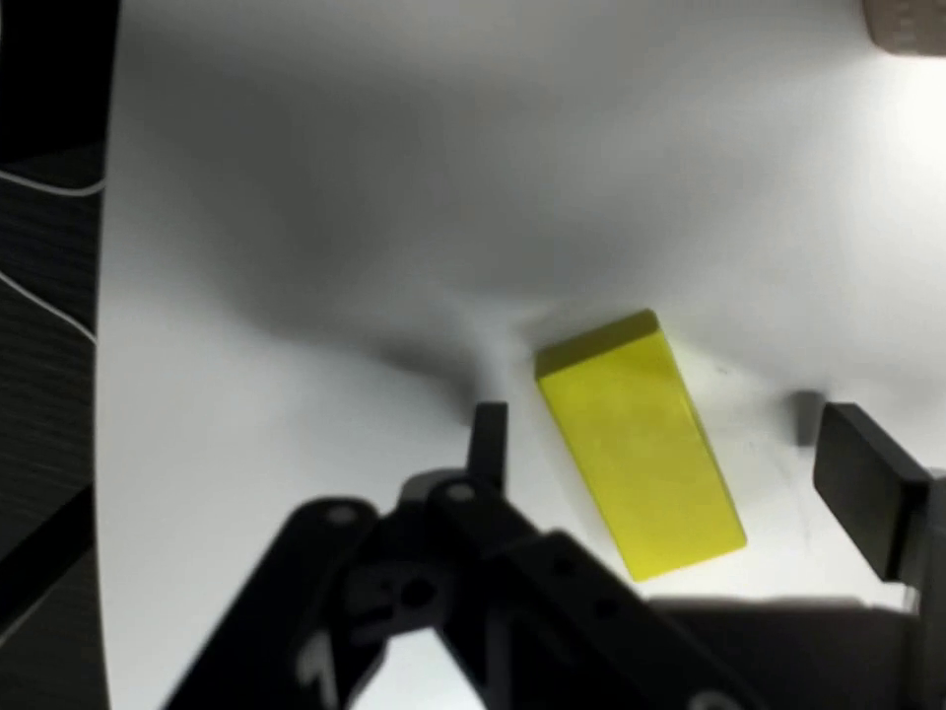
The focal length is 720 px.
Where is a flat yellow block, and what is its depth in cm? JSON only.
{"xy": [641, 459], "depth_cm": 15.9}
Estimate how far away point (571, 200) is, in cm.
15.2
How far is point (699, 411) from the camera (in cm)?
17.0
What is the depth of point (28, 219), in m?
0.901
